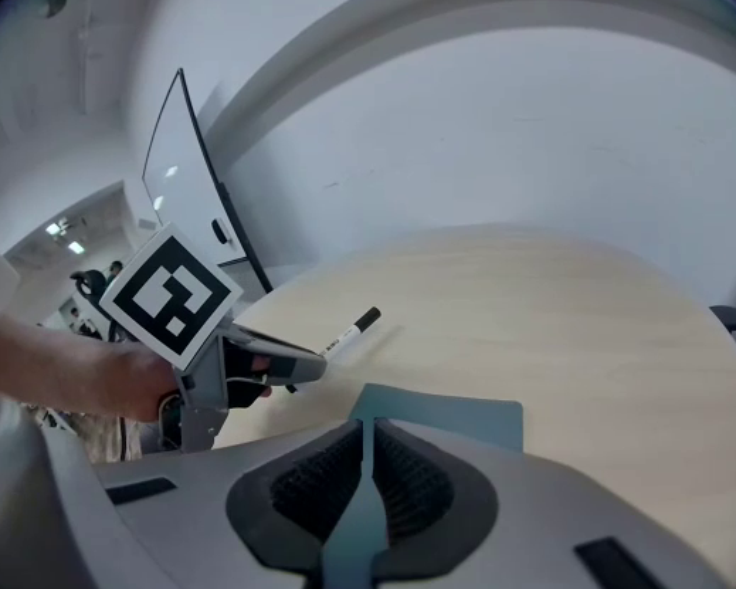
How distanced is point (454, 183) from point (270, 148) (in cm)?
93.8

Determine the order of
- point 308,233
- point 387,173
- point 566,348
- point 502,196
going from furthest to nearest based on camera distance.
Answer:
point 308,233, point 387,173, point 502,196, point 566,348

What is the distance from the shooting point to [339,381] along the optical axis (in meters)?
0.264

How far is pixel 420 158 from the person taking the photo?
694mm

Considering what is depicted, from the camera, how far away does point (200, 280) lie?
11.9 cm

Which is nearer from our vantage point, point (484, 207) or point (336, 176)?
point (484, 207)

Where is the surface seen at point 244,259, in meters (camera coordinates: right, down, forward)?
(-0.606, -0.182, 0.970)

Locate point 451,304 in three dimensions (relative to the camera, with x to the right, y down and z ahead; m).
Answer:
(0.140, 0.016, 0.344)

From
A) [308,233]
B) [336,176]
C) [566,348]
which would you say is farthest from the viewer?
[308,233]

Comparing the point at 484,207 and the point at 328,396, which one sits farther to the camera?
the point at 484,207

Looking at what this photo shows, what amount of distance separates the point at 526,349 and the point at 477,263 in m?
0.273

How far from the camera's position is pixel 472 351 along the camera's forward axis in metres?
0.244

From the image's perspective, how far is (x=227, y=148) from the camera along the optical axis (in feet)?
3.587

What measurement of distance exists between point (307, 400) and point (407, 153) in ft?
2.706

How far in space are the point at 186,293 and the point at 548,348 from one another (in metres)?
0.350

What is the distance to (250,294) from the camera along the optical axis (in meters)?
1.962

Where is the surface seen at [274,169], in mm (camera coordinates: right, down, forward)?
(-500, -680, 1026)

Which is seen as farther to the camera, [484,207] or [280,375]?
[484,207]

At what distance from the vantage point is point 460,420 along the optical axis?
6.71 inches

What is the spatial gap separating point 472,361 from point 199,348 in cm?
26.5

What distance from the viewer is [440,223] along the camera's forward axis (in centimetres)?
78.8

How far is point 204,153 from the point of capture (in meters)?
0.727

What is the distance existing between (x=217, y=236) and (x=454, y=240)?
1060mm
